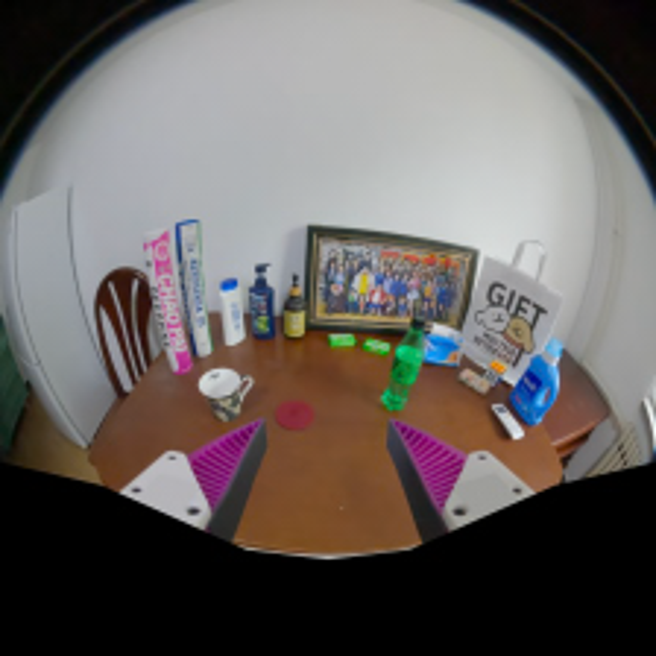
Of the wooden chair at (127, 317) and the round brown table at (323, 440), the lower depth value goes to the round brown table.
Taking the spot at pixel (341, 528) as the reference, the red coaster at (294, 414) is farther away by 0.231 metres.
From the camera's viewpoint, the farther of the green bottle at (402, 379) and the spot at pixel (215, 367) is the spot at pixel (215, 367).
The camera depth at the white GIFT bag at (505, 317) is 0.666 metres.
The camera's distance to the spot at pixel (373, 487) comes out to 0.411 metres.
